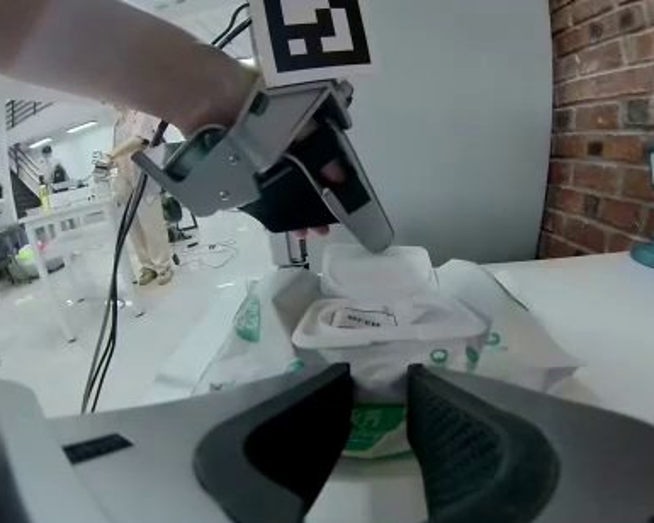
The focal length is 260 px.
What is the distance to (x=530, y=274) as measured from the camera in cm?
22.6

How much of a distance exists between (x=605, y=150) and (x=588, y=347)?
1.438 ft

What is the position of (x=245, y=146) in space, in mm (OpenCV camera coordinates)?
(-45, -60, 130)

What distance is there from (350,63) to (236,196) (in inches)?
4.01

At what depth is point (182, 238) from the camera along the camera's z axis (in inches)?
127.32

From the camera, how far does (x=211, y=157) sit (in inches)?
5.46

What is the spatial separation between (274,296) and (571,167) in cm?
60.8

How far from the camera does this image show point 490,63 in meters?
0.310

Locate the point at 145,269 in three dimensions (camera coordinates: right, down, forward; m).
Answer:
(-1.663, 0.088, 2.202)

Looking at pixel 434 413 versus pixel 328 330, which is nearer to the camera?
pixel 434 413

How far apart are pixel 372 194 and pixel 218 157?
9.6cm

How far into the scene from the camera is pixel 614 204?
0.898ft

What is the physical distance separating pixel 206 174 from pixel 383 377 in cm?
14.5

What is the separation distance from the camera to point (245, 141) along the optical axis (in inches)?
5.01

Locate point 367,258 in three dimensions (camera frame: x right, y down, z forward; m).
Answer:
(0.030, -0.002, 0.187)

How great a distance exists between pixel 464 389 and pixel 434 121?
417mm

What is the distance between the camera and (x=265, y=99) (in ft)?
0.377

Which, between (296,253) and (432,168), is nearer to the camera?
(432,168)

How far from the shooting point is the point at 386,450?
0.095m

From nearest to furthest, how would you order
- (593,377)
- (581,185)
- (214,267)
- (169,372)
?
(593,377), (169,372), (581,185), (214,267)

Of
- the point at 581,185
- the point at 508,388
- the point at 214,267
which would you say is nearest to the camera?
the point at 508,388

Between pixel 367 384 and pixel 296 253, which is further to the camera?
pixel 296 253

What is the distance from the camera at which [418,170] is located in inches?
15.51
